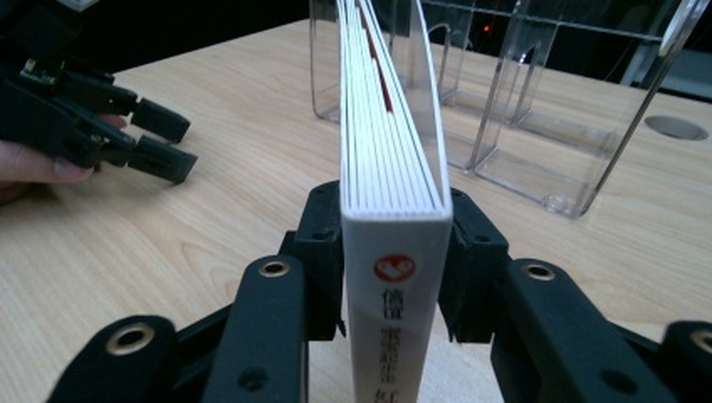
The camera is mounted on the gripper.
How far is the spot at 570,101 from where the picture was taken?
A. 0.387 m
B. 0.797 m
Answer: A.
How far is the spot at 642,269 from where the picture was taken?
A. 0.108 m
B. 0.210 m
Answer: B.
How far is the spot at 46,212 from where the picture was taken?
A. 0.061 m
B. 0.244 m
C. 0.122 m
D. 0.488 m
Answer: B.
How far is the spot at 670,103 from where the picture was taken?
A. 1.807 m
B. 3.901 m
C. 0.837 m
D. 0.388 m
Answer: D.
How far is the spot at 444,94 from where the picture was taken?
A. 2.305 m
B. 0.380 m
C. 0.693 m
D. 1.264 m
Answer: B.
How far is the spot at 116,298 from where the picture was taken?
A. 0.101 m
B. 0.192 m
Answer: B.
